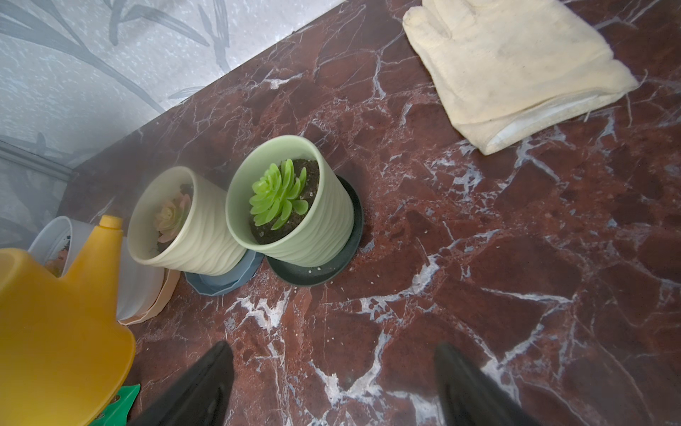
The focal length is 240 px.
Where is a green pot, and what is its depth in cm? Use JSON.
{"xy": [317, 238], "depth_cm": 20.9}
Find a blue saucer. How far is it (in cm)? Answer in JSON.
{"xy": [209, 284], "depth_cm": 31.8}
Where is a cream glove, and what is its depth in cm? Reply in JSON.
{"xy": [521, 65], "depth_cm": 24.8}
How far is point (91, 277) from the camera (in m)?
0.205
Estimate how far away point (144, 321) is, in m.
0.357
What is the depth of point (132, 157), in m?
0.542
